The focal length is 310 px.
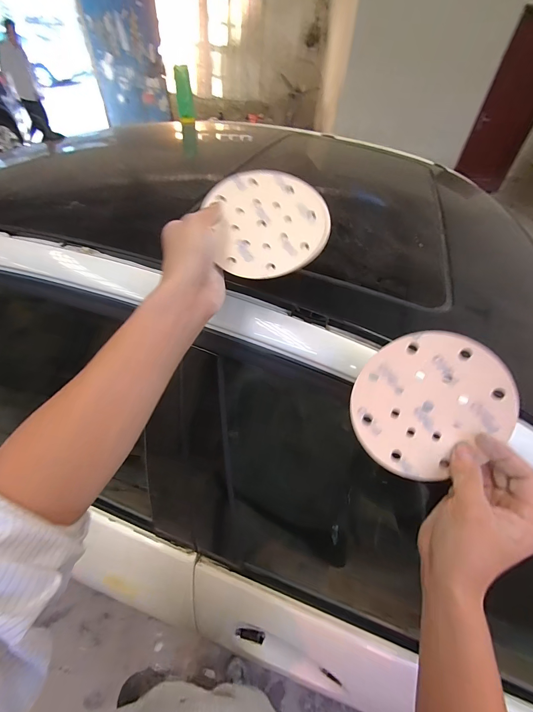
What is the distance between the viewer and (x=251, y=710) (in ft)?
1.28

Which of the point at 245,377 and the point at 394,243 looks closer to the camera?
the point at 394,243

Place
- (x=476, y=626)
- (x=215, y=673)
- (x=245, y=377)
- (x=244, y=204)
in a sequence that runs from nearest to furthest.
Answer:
1. (x=476, y=626)
2. (x=244, y=204)
3. (x=245, y=377)
4. (x=215, y=673)

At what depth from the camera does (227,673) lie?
3.606 feet

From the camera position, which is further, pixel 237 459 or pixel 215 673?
pixel 215 673

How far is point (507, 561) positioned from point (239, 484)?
0.55 m

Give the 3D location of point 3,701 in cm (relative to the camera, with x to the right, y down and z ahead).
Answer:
(-16.4, 21.5, 19.4)

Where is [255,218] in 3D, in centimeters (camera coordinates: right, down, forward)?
(-1.4, -16.3, 37.0)

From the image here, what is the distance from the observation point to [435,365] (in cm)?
30.4

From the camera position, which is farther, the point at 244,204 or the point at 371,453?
the point at 244,204

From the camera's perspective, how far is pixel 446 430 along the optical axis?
1.018ft

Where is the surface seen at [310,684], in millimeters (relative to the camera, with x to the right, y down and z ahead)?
(84, 627, 592)

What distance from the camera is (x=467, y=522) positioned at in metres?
0.27

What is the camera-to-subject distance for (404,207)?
0.70 m

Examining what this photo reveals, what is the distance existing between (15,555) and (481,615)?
1.225 ft

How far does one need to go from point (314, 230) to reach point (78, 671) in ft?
5.42

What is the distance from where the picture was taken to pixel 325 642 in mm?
609

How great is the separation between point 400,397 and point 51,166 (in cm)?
130.2

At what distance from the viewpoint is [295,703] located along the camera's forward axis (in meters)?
1.08

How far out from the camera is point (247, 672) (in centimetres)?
110.6

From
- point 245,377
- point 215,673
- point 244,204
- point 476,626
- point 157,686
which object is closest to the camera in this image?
point 476,626

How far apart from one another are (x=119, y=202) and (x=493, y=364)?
4.761 ft

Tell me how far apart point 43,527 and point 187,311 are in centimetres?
19.9
